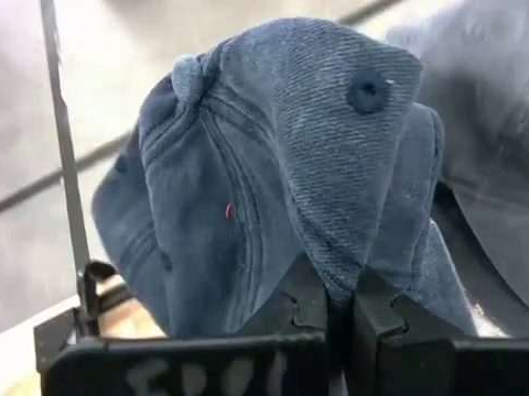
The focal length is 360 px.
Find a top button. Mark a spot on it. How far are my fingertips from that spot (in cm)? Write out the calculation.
Where the fingertips would meet: at (332, 262), depth ≈ 11.0 cm
Top button: at (368, 91), depth ≈ 8.4 cm
Forward = object depth − fingertip depth = 8.4 − 11.0 = -2.6 cm
Right of the fingertips ≈ 0.6 cm
Down from the fingertips ≈ -4.5 cm
Distance = √(forward² + right² + down²) = √((-2.6)² + 0.6² + (-4.5)²) = 5.2 cm
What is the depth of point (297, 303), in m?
0.071
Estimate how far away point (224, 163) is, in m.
0.112
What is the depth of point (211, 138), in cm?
11.2
